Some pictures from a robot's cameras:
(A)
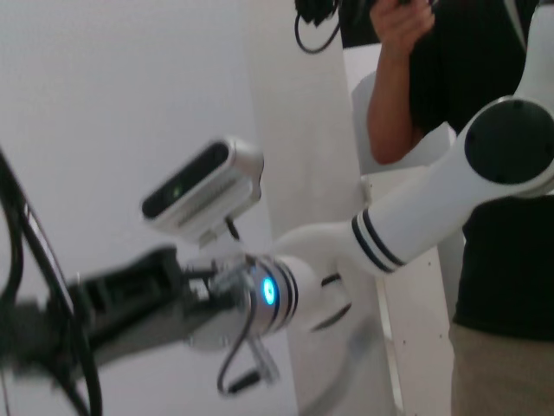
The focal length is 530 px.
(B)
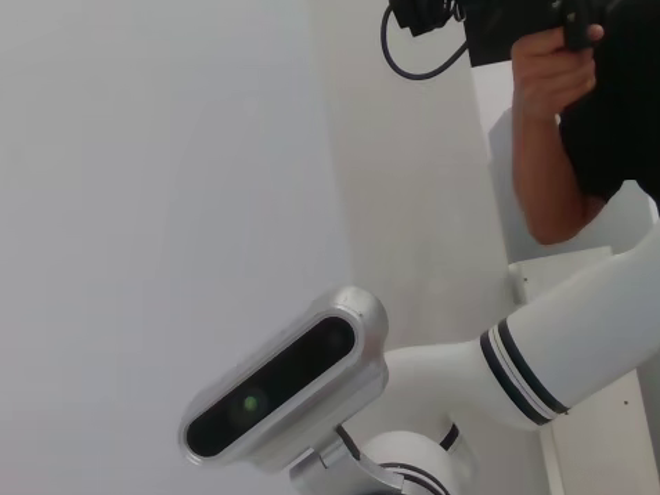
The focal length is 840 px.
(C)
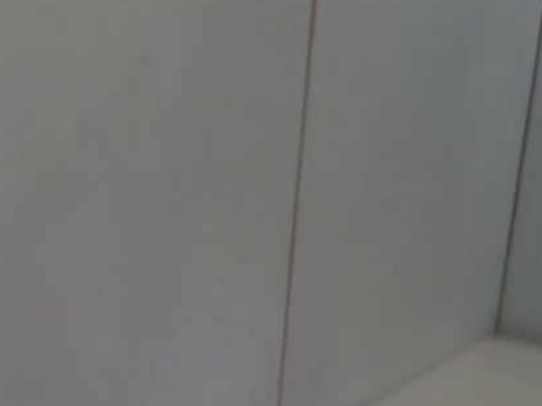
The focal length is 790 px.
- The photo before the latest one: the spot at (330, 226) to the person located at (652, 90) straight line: 0.3 meters
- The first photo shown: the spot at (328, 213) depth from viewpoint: 1.9 meters
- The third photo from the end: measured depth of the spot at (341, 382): 1.7 meters
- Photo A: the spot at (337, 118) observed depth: 1.9 meters
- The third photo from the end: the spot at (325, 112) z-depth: 1.8 meters
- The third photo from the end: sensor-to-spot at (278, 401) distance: 0.8 meters
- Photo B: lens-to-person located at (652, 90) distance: 0.8 meters
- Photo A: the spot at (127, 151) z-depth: 0.7 meters
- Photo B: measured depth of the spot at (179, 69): 0.8 meters
